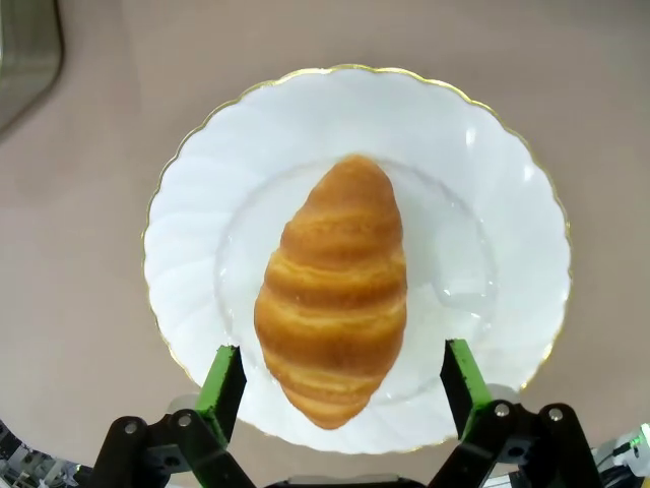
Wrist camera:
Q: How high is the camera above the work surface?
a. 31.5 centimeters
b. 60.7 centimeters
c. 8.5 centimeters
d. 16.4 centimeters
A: d. 16.4 centimeters
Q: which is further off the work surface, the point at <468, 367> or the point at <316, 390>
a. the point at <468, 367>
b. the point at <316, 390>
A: a. the point at <468, 367>
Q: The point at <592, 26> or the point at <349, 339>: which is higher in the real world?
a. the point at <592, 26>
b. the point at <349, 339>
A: b. the point at <349, 339>
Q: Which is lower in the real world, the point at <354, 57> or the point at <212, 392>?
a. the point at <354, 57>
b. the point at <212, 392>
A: a. the point at <354, 57>
